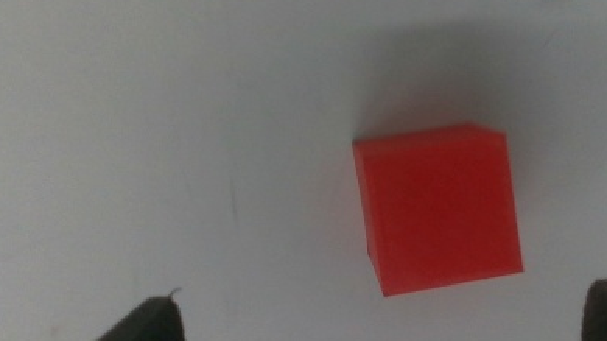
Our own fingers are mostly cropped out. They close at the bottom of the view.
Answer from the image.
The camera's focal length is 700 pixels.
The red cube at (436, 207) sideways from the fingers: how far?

I'd say 1.9 centimetres right.

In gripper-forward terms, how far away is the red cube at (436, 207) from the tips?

Around 10.9 centimetres forward.

